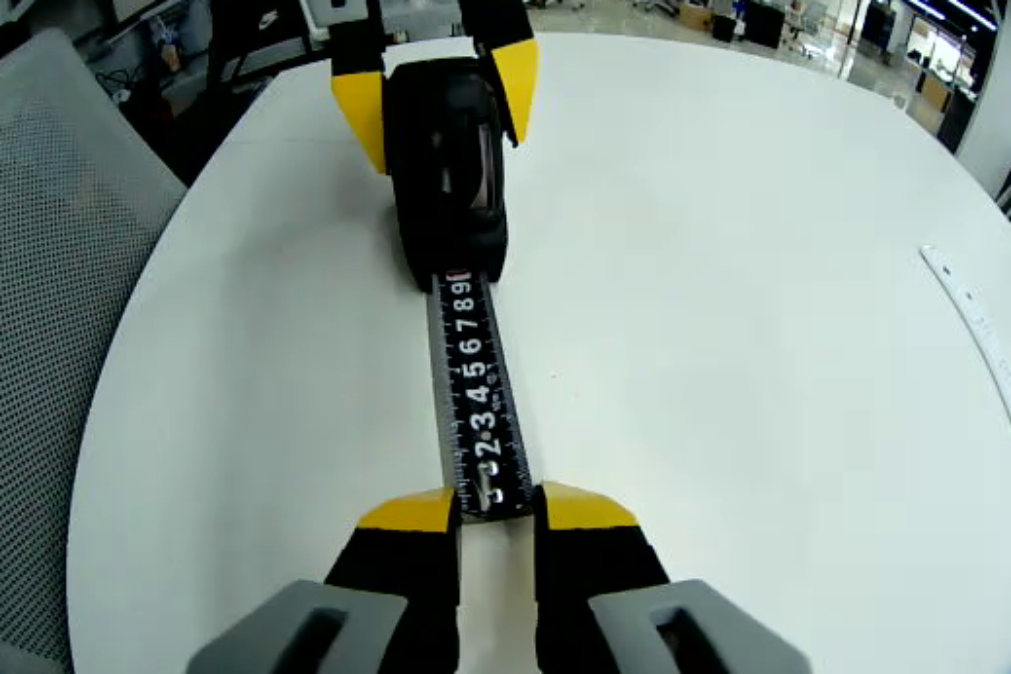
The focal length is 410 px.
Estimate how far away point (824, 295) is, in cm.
17.2
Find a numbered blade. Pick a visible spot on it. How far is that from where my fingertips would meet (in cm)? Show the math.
Where the fingertips would meet: at (497, 484), depth ≈ 12.5 cm
Numbered blade: at (480, 431), depth ≈ 13.0 cm
Ahead = object depth - fingertip depth = 13.0 - 12.5 = 0.5 cm
Right of the fingertips ≈ -0.6 cm
Down from the fingertips ≈ -1.7 cm
Distance = √(ahead² + right² + down²) = √(0.5² + (-0.6)² + (-1.7)²) = 1.9 cm
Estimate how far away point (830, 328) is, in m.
0.158
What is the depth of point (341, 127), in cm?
29.7
